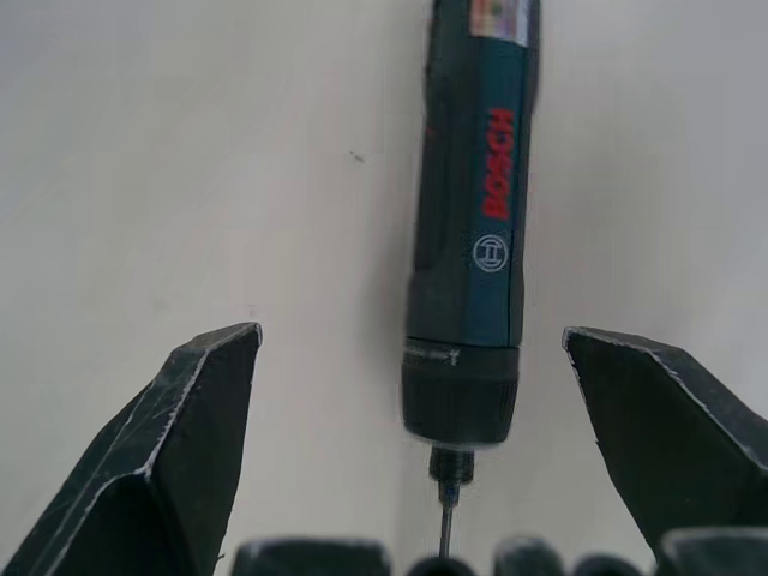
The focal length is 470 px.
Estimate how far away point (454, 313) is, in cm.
14.1
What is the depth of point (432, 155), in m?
0.15
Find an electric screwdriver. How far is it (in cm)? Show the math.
Location: (471, 239)
Edges: (413, 272), (523, 280)
Span in the image = sqrt((523 - 413)^2 + (280 - 272)^2) = 110 px
Physical span ≈ 3.4 cm
Distance from the camera = focal length * physical span / span in the image = 470 * 3.4 / 110 = 14.5 cm
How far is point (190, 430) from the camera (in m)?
0.07
